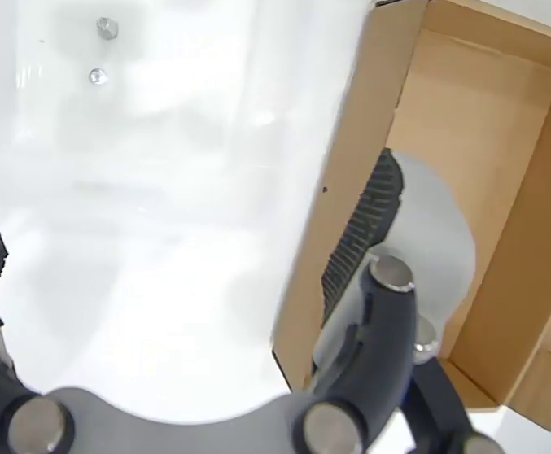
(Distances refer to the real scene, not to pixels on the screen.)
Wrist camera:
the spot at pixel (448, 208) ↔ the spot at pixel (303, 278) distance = 27 centimeters
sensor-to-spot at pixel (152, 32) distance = 26 centimeters
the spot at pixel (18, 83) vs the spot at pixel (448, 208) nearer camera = The spot at pixel (448, 208)
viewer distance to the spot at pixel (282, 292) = 39 centimeters
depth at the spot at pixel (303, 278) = 36 centimeters
